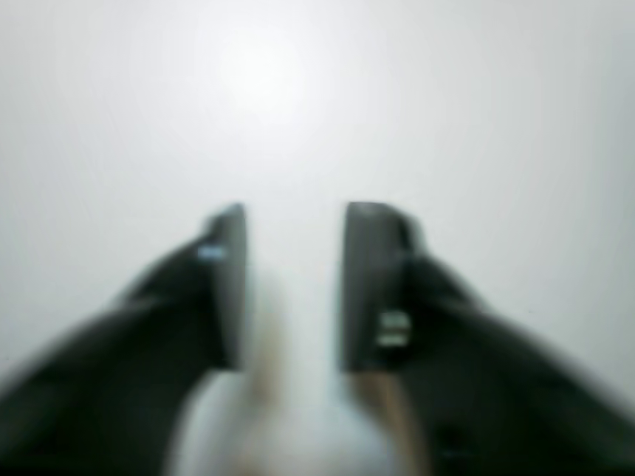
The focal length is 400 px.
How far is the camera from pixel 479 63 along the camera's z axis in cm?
15.1

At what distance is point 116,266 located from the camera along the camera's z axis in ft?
0.493

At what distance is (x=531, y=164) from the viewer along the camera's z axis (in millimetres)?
149

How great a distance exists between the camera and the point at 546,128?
14.9cm

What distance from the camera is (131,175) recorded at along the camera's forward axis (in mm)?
151

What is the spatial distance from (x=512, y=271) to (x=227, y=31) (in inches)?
5.41

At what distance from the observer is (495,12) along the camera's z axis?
0.151 metres

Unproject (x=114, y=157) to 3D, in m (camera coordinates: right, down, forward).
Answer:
(-0.078, -0.031, 0.151)

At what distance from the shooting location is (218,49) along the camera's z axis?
0.498 feet

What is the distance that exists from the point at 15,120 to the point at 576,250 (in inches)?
8.46

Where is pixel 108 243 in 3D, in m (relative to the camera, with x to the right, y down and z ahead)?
(-0.081, 0.002, 0.151)

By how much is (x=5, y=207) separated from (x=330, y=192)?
12.7cm

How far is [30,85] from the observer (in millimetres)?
152

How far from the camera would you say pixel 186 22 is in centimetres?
15.2

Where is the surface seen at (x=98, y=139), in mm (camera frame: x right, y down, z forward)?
(-84, -38, 152)

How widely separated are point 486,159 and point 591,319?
6.7cm

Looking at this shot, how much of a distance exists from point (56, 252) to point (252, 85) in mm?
99

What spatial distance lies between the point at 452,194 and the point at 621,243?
60 mm
